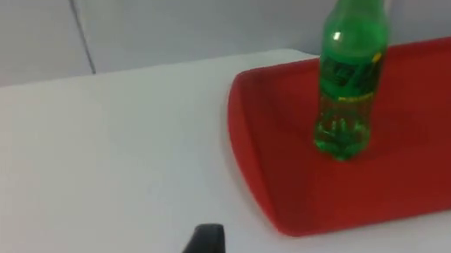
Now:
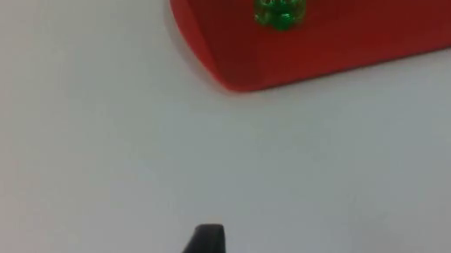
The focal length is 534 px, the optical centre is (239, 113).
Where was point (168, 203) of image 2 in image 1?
out of view
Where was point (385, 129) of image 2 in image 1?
out of view
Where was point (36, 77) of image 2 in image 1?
[91, 199]
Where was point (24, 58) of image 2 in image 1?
[80, 175]
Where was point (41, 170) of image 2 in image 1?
out of view
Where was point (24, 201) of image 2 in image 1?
out of view
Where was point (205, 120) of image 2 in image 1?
out of view
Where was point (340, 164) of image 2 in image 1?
out of view
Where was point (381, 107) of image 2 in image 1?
out of view
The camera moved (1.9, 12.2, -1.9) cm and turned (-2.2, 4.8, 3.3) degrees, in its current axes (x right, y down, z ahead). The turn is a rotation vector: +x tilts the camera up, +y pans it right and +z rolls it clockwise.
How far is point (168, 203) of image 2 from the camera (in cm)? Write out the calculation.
Same point in image 1: out of view, so can't triangulate
Depth by eye ≈ 47.6 cm
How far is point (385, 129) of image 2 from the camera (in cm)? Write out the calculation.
Same point in image 1: out of view, so can't triangulate
Depth by eye ≈ 53.0 cm
